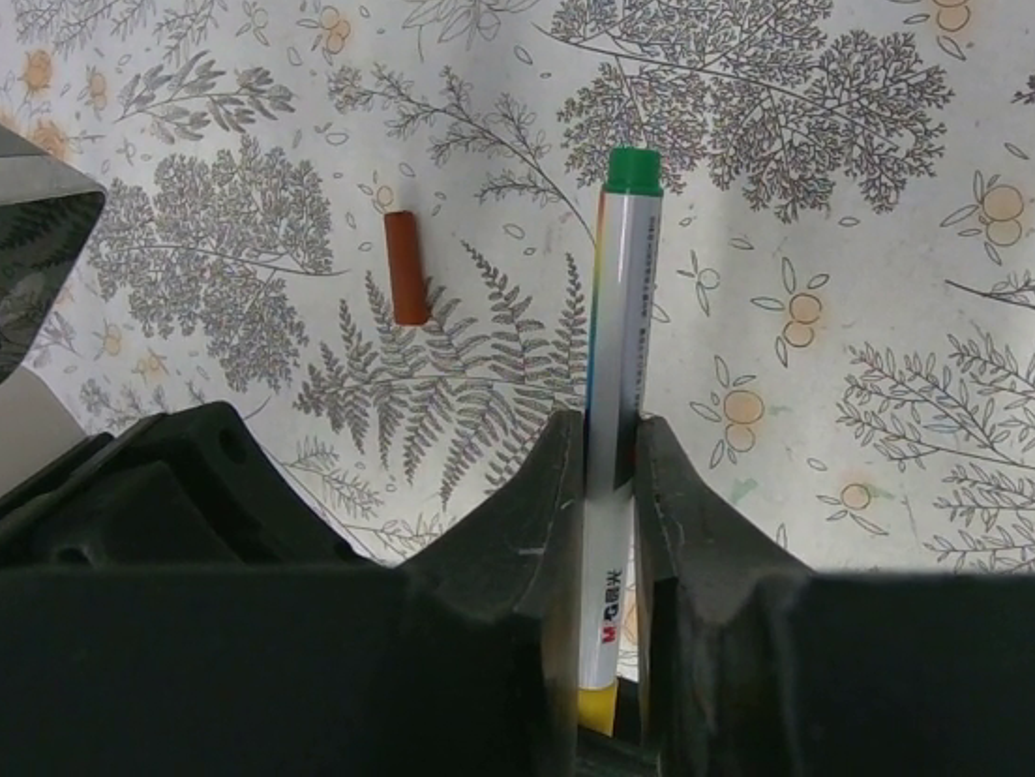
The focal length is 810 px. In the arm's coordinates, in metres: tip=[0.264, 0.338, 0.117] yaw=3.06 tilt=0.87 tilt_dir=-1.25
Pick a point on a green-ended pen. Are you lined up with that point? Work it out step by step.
Green-ended pen: at (629, 203)
Spot straight below the gripper: (772, 364)
Offset right in the image ≈ 0.009 m (measured in the arm's xy plane; from this camera angle, the point appears left of the landing spot)
Offset up in the image ≈ 0.041 m
Image right, in the arm's axes = (cos(yaw), sin(yaw)) = (cos(3.06), sin(3.06)) = (-0.997, 0.082)
Image up, in the arm's axes = (-sin(yaw), cos(yaw)) = (-0.082, -0.997)
Move = offset right * image right + offset up * image up = 0.009 * (-0.997, 0.082) + 0.041 * (-0.082, -0.997) = (-0.012, -0.040) m
Goal = tip + move = (0.264, 0.338) + (-0.012, -0.040) = (0.252, 0.298) m
Length of the move = sqrt((-0.012)^2 + (-0.040)^2) = 0.042 m
Lined up (within 0.02 m)? 0.042 >= 0.02, so no
